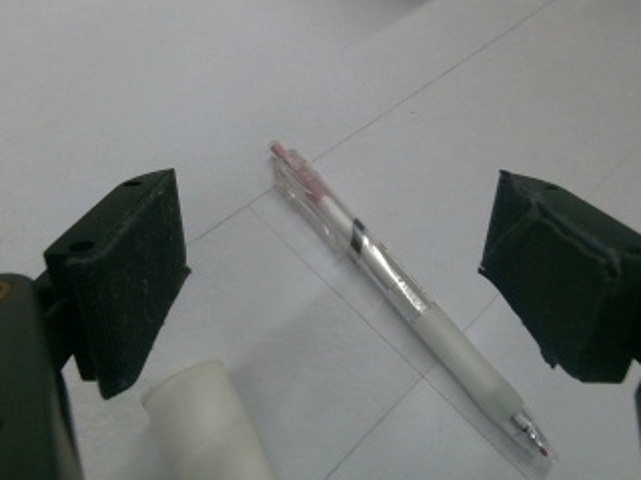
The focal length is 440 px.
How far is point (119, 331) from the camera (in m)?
0.078
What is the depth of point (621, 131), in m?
0.204
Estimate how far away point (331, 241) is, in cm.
16.7
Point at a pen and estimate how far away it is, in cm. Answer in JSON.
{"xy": [493, 395], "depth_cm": 13.5}
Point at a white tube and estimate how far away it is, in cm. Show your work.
Location: (205, 433)
Edge pixels: (164, 456), (247, 415)
Span in pixels = sqrt((247 - 164)^2 + (456 - 415)^2) = 93 px
Actual span ≈ 2.3 cm
Distance = focal length * actual span / span in pixels = 440 * 2.3 / 93 = 10.9 cm
